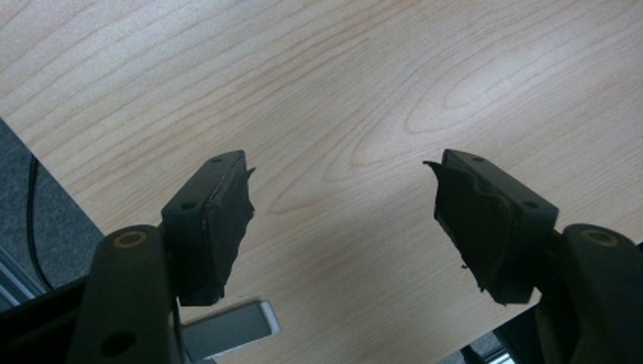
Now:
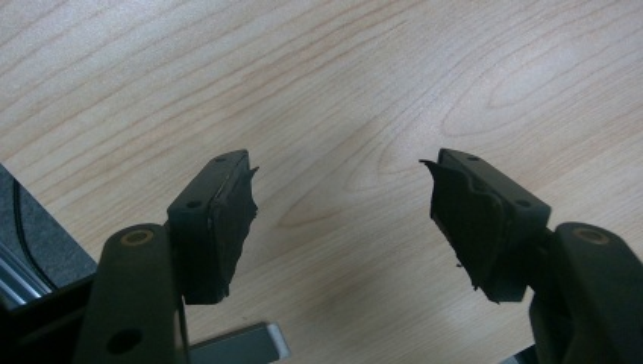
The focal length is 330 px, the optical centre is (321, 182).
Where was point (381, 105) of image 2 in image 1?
[352, 108]
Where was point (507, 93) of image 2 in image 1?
[459, 95]
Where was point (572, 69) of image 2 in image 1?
[513, 74]
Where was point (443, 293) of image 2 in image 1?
[416, 274]
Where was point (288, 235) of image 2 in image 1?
[277, 221]
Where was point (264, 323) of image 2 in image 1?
[257, 301]
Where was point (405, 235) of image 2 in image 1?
[379, 220]
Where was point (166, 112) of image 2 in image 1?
[173, 117]
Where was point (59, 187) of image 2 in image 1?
[85, 180]
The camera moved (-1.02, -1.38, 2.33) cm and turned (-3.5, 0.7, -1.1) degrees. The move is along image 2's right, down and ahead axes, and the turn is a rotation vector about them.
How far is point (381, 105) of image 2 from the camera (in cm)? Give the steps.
In image 1: (352, 108)
Lens distortion: small
Corrected for the turn = (352, 108) rotated by (3.5, -0.7, 1.1) degrees = (350, 87)
Disparity in x = 350 - 381 = -31 px
Pixels from centre = 350 - 321 = 29 px
Depth = (focal length * move right - pixels from centre * move ahead) / disparity = (330 * (-1.02) - 29 * 2.33) / (-31) = (-336.6 - 67.57) / (-31) = -404.17 / (-31) = 13.0 cm
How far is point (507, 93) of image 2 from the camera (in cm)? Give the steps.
In image 1: (459, 95)
Lens distortion: small
Corrected for the turn = (459, 95) rotated by (3.5, -0.7, 1.1) degrees = (459, 76)
Disparity in x = 459 - 507 = -48 px
Pixels from centre = 459 - 321 = 138 px
Depth = (focal length * move right - pixels from centre * move ahead) / disparity = (330 * (-1.02) - 138 * 2.33) / (-48) = (-336.6 - 321.54) / (-48) = -658.14 / (-48) = 13.7 cm
